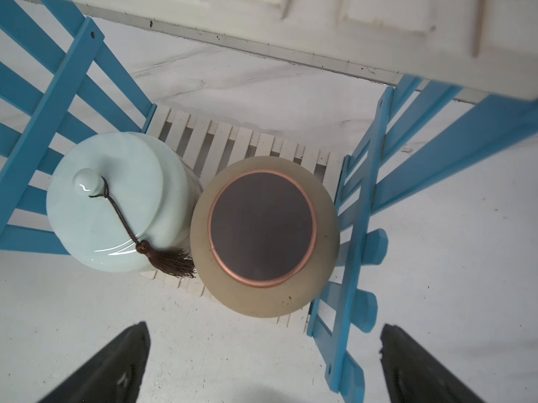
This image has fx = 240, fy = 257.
The approach-axis offset between the TCP and the lid at (114, 156) is 13.3 centimetres.
The end-effector-frame vertical offset from the gripper line to the lid at (114, 156) comes out to 2.8 centimetres up.
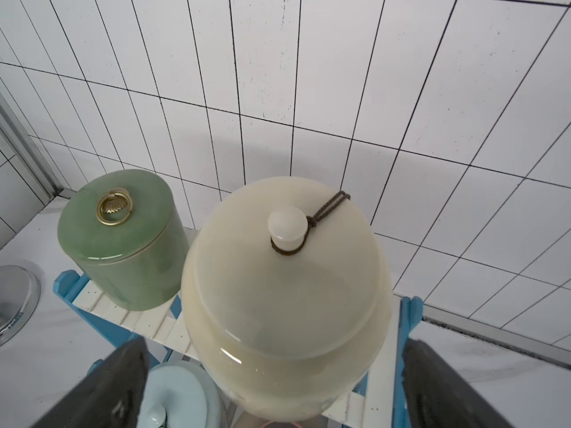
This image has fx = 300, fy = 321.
The approach-axis offset between the TCP and the sage-green canister at (123, 239) is 10.3 centimetres.
The end-effector-frame vertical offset from the gripper line to the lid knob at (287, 220) comes out to 0.7 centimetres up.
